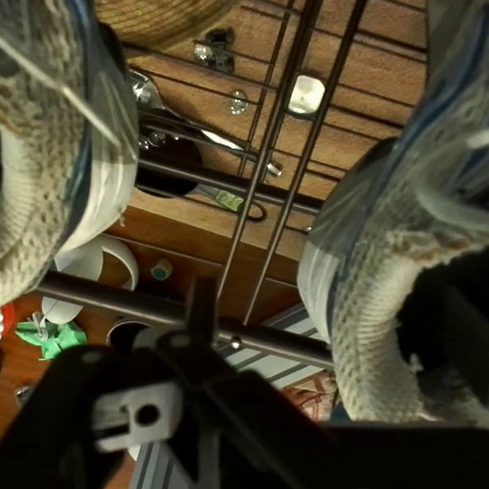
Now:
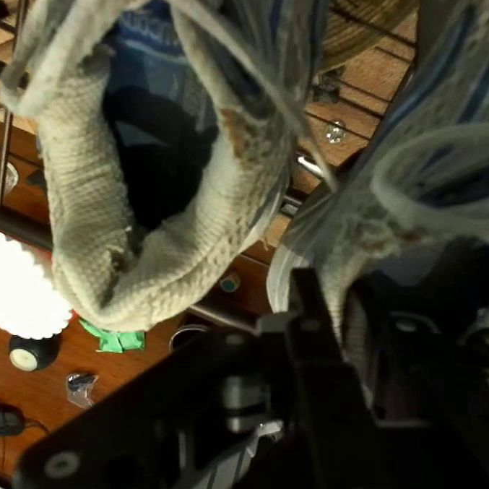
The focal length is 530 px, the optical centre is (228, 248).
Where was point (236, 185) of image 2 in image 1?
[25, 157]
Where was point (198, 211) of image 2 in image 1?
[4, 192]
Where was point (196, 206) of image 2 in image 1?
[3, 188]
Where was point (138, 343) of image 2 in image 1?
[79, 345]
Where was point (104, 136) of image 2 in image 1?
out of view
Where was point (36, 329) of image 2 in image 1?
out of view
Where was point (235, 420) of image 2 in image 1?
moved
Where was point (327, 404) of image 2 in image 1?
on the gripper
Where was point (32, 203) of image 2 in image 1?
out of view
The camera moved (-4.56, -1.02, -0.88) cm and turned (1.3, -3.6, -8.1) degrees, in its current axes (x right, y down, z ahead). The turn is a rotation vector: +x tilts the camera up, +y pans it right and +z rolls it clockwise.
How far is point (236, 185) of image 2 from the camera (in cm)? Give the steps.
In image 1: (25, 157)
Lens distortion: small
With the camera's turn undone = (25, 157) rotated by (-1.3, 3.6, 8.1) degrees = (76, 146)
Disparity in x = 76 - 236 = -160 px
Pixels from centre = 76 - 228 = -152 px
Depth = (focal length * move right - pixels from centre * move ahead) / disparity = (530 * (-4.56) - (-152) * (-0.88)) / (-160) = (-2416.8 - 133.76) / (-160) = -2550.56 / (-160) = 15.9 cm
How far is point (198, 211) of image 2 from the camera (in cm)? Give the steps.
In image 1: (4, 192)
Lens distortion: small
With the camera's turn undone = (4, 192) rotated by (-1.3, 3.6, 8.1) degrees = (52, 177)
Disparity in x = 52 - 198 = -146 px
Pixels from centre = 52 - 228 = -176 px
Depth = (focal length * move right - pixels from centre * move ahead) / disparity = (530 * (-4.56) - (-176) * (-0.88)) / (-146) = (-2416.8 - 154.88) / (-146) = -2571.68 / (-146) = 17.6 cm
